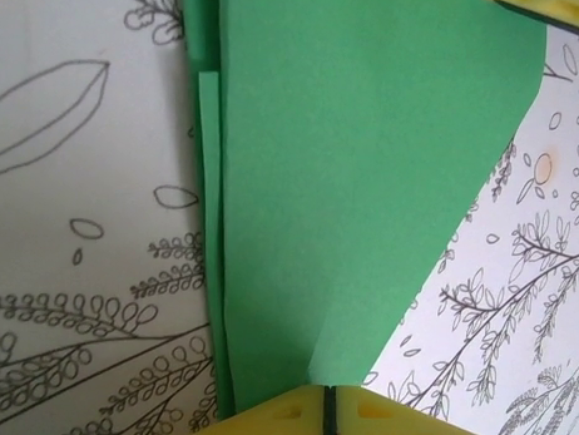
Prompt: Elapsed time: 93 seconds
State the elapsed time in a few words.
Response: 93 seconds

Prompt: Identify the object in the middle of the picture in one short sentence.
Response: It is a folded piece of green paper.

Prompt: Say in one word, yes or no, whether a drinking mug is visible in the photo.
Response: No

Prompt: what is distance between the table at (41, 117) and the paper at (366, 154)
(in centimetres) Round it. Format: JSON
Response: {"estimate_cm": 5}

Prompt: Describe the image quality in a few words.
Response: Slightly soft and a bit grainy

